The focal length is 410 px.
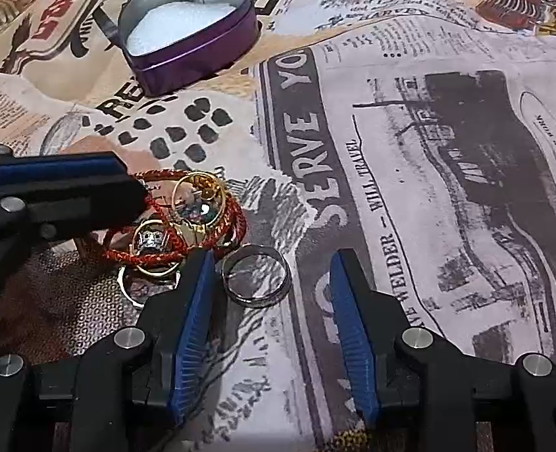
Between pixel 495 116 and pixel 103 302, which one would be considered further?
pixel 495 116

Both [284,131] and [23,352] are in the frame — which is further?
[284,131]

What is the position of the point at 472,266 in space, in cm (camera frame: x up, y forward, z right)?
(-1.6, 13.1, 6.7)

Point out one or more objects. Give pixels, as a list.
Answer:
- silver ring [257, 274]

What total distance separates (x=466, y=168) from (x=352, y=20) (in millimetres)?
151

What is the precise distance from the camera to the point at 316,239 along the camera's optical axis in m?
0.14

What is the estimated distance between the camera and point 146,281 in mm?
128

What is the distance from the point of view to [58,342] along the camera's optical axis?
0.11m

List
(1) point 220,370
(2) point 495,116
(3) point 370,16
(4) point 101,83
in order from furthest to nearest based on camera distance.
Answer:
1. (4) point 101,83
2. (3) point 370,16
3. (2) point 495,116
4. (1) point 220,370

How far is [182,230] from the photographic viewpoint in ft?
0.46

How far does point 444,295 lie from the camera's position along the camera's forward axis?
0.12 metres

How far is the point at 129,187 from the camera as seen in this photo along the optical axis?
12.9cm

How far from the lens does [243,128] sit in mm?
172

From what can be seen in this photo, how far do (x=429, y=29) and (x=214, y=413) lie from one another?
226mm

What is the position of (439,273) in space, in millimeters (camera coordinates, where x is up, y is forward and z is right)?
(-17, 129, 54)

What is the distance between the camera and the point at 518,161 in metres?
0.17

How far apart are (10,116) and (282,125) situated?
0.21 m

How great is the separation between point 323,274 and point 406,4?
201mm
